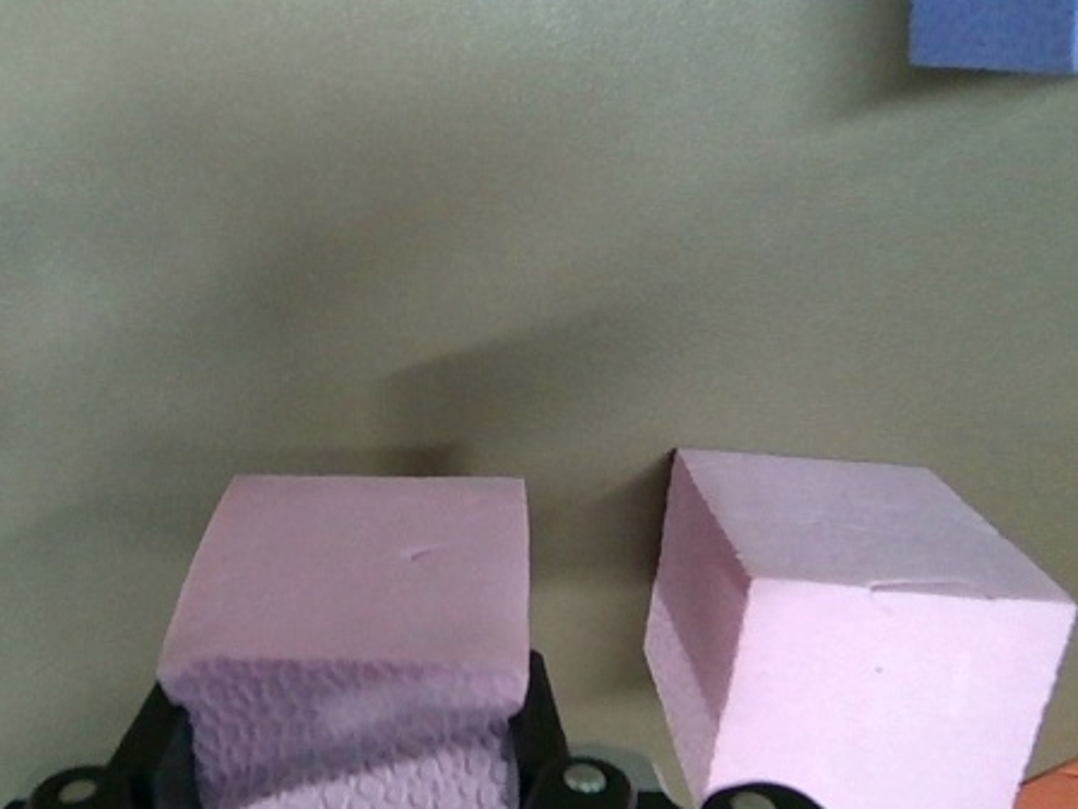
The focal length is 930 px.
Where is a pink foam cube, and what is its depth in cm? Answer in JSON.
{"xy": [345, 658], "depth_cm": 13.9}
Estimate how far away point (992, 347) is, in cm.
21.5
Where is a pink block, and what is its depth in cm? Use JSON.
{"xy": [857, 646], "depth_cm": 17.5}
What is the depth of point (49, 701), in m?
0.261
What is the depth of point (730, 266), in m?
0.212
